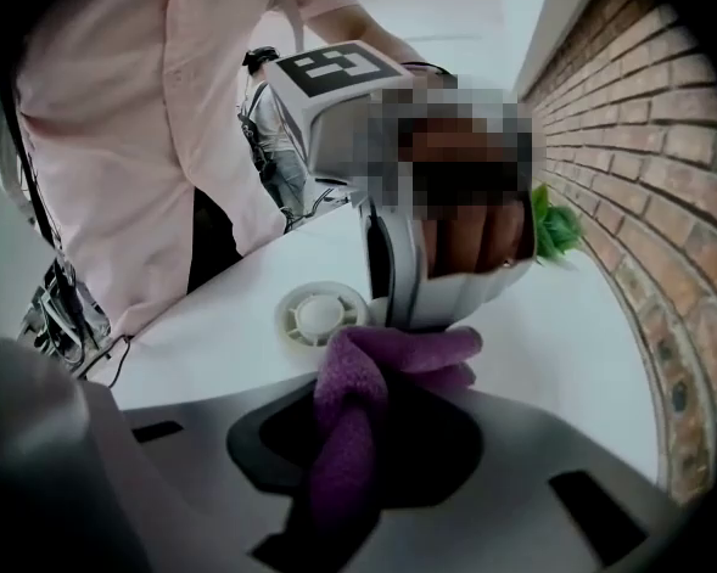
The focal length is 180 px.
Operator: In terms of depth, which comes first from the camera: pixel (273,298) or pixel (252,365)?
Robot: Pixel (252,365).
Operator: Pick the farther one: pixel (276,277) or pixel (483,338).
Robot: Pixel (276,277).
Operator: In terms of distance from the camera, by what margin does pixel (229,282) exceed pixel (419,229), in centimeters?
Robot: About 15.7 centimetres.
